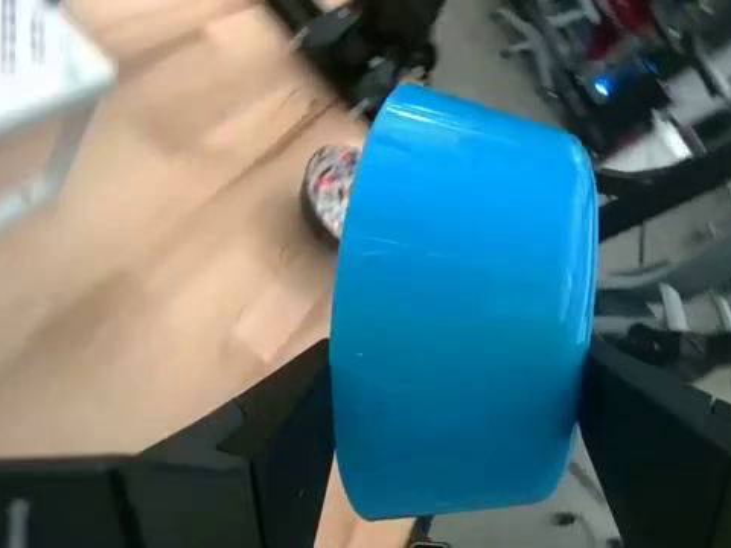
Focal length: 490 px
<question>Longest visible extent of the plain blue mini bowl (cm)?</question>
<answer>8.8cm or so.</answer>
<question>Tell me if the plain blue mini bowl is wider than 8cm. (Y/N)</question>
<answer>N</answer>
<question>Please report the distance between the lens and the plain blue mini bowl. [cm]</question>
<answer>Approximately 8.9cm.</answer>
